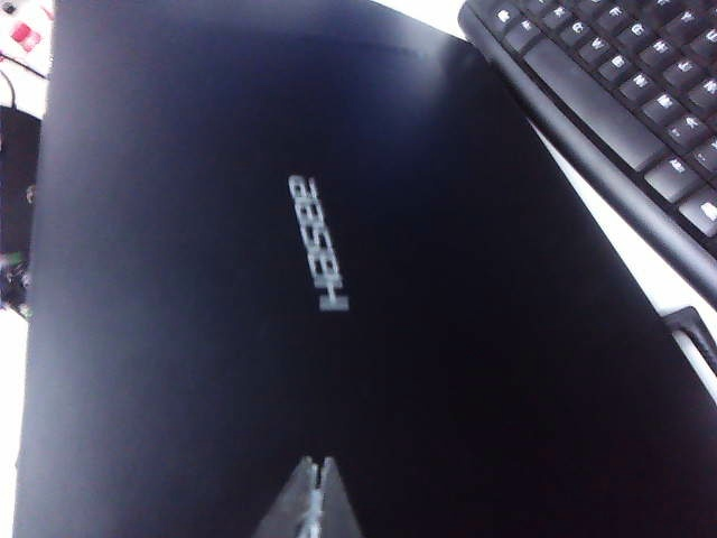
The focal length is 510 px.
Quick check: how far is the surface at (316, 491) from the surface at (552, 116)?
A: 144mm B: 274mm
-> B: 274mm
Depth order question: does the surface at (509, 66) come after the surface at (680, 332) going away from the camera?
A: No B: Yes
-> B: Yes
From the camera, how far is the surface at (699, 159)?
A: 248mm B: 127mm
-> A: 248mm
